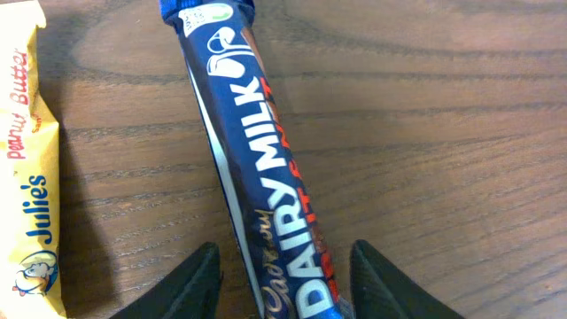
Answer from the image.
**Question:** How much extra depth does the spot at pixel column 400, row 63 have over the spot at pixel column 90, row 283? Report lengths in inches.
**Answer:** 1.2 inches

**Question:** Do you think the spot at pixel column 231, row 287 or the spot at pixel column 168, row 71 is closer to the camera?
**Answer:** The spot at pixel column 231, row 287

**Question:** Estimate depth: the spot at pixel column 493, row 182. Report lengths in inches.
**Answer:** 4.7 inches

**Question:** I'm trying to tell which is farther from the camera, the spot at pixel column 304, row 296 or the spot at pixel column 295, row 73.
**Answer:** The spot at pixel column 295, row 73

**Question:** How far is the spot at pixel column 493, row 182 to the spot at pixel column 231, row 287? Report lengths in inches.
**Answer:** 4.5 inches

